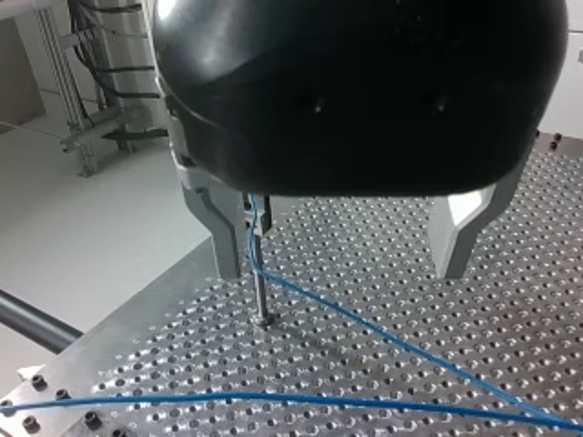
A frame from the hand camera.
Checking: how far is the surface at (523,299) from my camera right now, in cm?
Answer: That's 51.4 centimetres.
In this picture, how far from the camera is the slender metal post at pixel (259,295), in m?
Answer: Approximately 0.491 metres.
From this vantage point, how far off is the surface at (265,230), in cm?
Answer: I'd estimate 44.2 centimetres.
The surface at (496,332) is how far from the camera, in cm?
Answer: It's roughly 48.0 centimetres from the lens.
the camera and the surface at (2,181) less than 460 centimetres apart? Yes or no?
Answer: yes
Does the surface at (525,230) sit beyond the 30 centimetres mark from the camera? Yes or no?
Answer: yes
